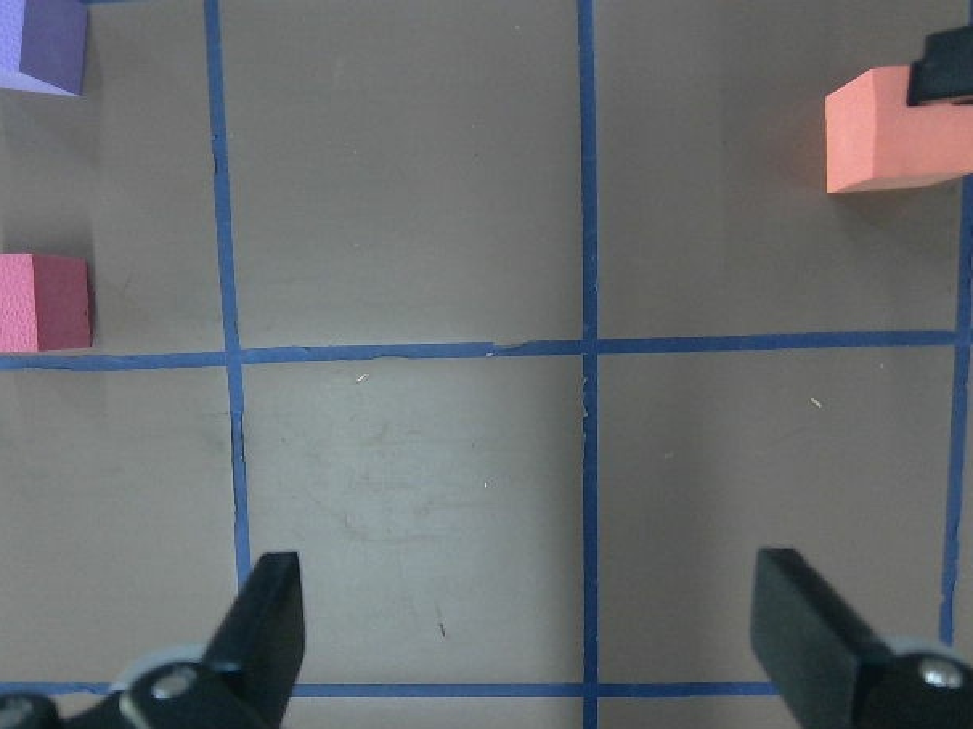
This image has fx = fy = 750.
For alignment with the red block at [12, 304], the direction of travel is left.
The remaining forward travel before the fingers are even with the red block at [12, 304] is 0.296 m.
